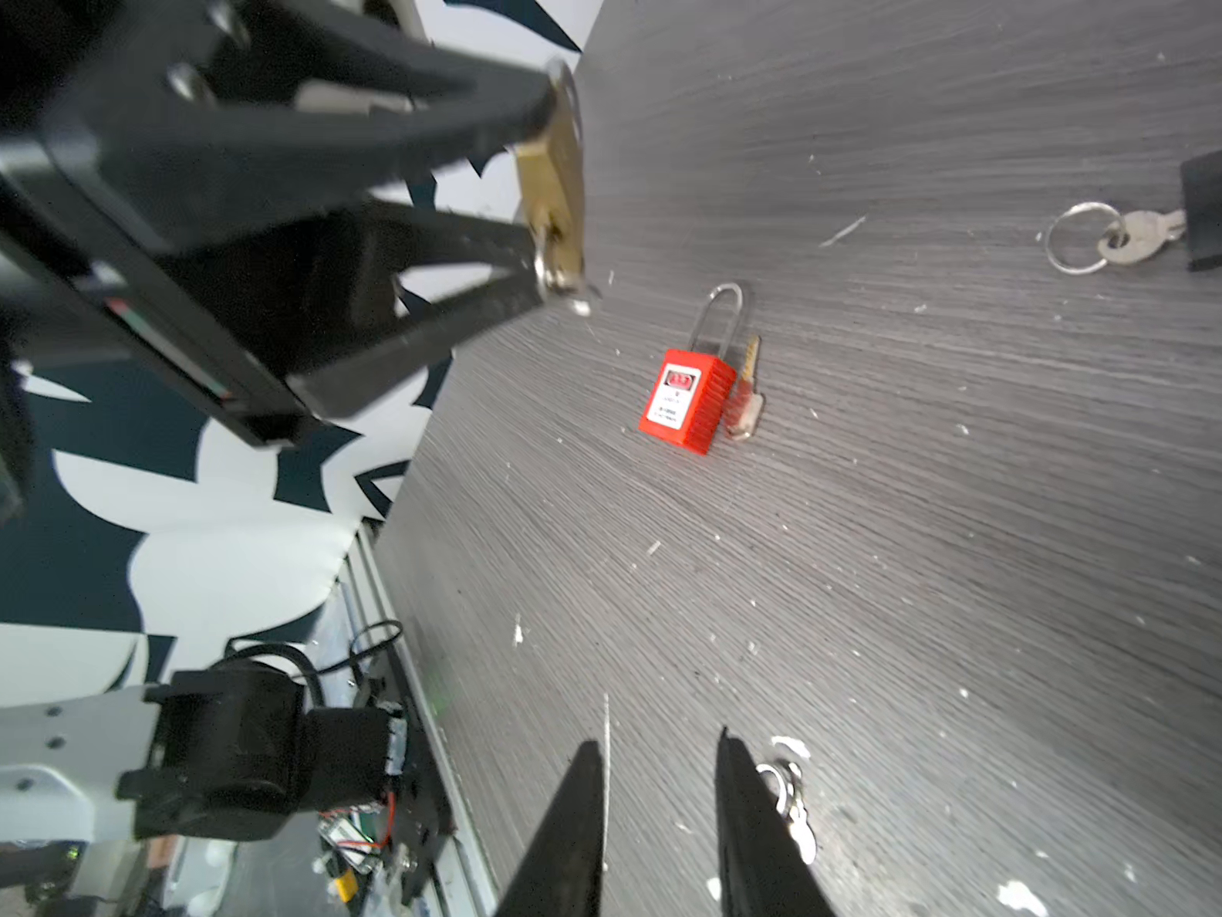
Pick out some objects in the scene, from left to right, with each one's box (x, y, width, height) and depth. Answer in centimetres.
1. red padlock: [639, 283, 106, 172], 26.4 cm
2. silver key: [1097, 210, 90, 56], 16.1 cm

